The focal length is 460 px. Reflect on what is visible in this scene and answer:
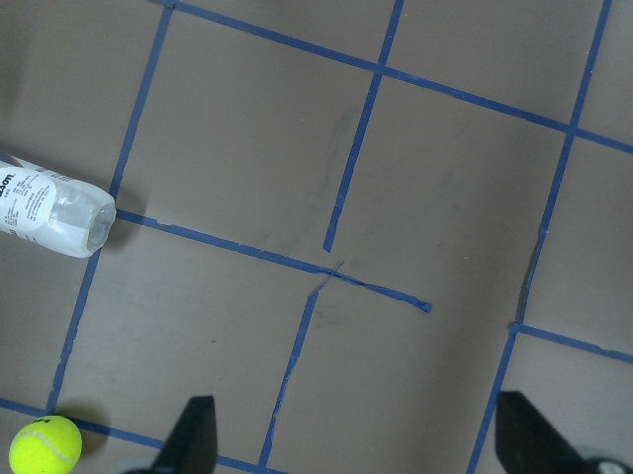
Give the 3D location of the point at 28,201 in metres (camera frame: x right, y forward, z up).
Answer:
(-0.271, 0.429, 0.035)

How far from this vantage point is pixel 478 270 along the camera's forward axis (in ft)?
1.745

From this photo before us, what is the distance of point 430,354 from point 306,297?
159mm

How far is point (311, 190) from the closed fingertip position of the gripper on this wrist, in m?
0.375

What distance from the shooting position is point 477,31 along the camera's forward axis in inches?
20.63

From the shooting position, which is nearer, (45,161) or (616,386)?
(45,161)

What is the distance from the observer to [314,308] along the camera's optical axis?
1.713ft

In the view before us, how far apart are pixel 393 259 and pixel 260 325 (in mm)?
168

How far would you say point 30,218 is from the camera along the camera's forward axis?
43.0cm

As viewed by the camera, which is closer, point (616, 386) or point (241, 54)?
point (241, 54)

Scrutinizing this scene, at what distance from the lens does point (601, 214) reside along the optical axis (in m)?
0.538

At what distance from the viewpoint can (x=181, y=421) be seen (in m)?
0.128

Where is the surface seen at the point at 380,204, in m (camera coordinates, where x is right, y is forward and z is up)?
(0.071, 0.523, 0.039)

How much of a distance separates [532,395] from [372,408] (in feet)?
0.627

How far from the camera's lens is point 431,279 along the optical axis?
52.9 centimetres

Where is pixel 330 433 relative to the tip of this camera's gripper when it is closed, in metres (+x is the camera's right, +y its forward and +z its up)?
(0.003, 0.367, -0.166)

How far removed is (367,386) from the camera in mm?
528

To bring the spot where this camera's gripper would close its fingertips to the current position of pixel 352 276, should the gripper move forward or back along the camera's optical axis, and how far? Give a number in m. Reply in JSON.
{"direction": "forward", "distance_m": 0.363}

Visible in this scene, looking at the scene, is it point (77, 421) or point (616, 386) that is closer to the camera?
point (77, 421)

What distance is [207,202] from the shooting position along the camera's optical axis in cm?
51.2

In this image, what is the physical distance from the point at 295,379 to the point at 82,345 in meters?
0.239

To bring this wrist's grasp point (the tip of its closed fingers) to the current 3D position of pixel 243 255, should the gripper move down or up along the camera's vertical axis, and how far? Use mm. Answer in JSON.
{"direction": "up", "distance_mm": 39}

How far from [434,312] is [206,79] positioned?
36.8 cm

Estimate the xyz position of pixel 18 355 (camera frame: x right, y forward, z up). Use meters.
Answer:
(-0.330, 0.504, -0.129)

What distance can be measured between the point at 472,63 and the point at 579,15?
0.140 m
